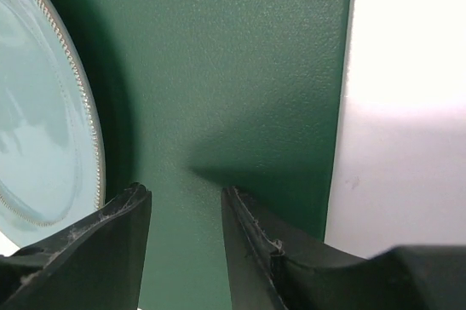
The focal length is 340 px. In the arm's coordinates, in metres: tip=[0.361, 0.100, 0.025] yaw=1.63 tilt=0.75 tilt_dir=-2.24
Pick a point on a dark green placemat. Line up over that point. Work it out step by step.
Dark green placemat: at (211, 48)
Going straight down, the gripper lands at: (203, 178)
Error right in the picture ≈ 0.003 m
Error up in the picture ≈ 0.060 m
Picture right, in the arm's axes = (cos(yaw), sin(yaw)) = (cos(1.63), sin(1.63)) = (-0.059, 0.998)
Picture up, in the arm's axes = (-sin(yaw), cos(yaw)) = (-0.998, -0.059)
Move = error right * picture right + error up * picture up = 0.003 * (-0.059, 0.998) + 0.060 * (-0.998, -0.059) = (-0.060, -0.001) m
Goal = tip + move = (0.361, 0.100) + (-0.060, -0.001) = (0.301, 0.099) m
Distance to move = sqrt((-0.060)^2 + (-0.001)^2) = 0.060 m
Already lined up (within 0.02 m)? 0.060 >= 0.02, so no
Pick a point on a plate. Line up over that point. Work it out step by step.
Plate: at (7, 92)
Going straight down, the gripper lands at: (203, 178)
Error right in the picture ≈ -0.160 m
Error up in the picture ≈ 0.021 m
Picture right, in the arm's axes = (cos(yaw), sin(yaw)) = (cos(1.63), sin(1.63)) = (-0.059, 0.998)
Picture up, in the arm's axes = (-sin(yaw), cos(yaw)) = (-0.998, -0.059)
Move = error right * picture right + error up * picture up = -0.160 * (-0.059, 0.998) + 0.021 * (-0.998, -0.059) = (-0.012, -0.161) m
Goal = tip + move = (0.361, 0.100) + (-0.012, -0.161) = (0.349, -0.061) m
Distance to move = sqrt((-0.012)^2 + (-0.161)^2) = 0.161 m
Already lined up (within 0.02 m)? 0.161 >= 0.02, so no
